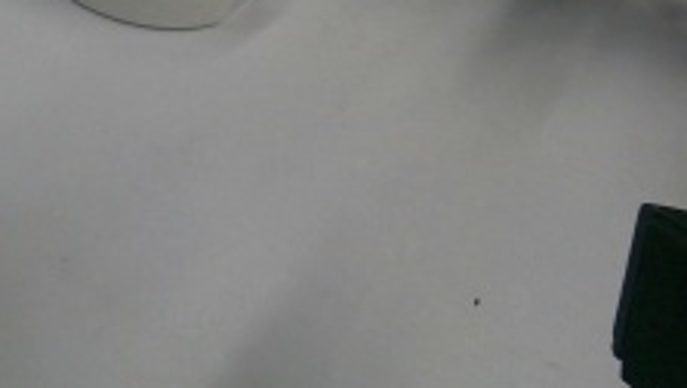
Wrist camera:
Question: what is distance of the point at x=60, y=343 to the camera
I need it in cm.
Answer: 16.1

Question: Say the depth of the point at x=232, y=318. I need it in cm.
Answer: 18.5

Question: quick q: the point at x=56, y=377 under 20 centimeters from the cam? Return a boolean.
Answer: true

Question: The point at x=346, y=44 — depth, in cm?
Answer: 28.4

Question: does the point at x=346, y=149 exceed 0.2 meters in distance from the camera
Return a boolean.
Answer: true

